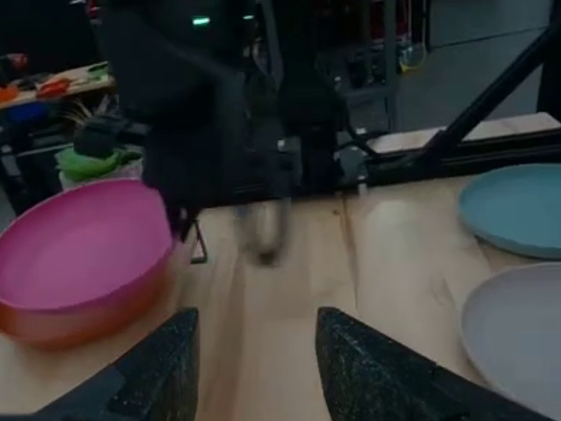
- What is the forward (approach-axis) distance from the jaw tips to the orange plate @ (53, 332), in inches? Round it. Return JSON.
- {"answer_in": 11}
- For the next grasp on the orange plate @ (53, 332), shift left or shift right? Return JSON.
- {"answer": "left"}
